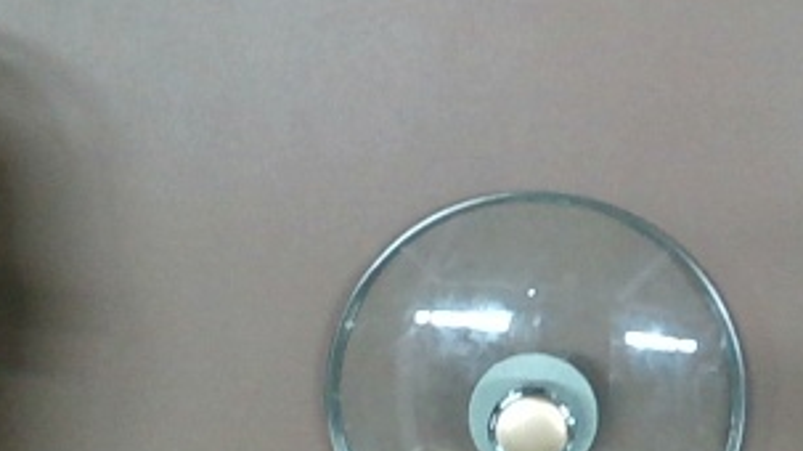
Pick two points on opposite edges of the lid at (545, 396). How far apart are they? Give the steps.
Actual size ≈ 23.9 cm
Edges: (327, 396), (743, 396)
Apparent size = 743 - 327 = 416 px
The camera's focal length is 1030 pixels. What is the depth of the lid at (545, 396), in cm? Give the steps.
Distance from the camera = focal length * actual size / apparent size = 1030 * 23.9 / 416 = 59.2 cm
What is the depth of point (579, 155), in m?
0.58
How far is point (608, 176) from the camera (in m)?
0.58
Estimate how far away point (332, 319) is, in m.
0.59
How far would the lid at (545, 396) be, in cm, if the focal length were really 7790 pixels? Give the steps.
Distance from the camera = focal length * actual size / apparent size = 7790 * 23.9 / 416 = 447.6 cm
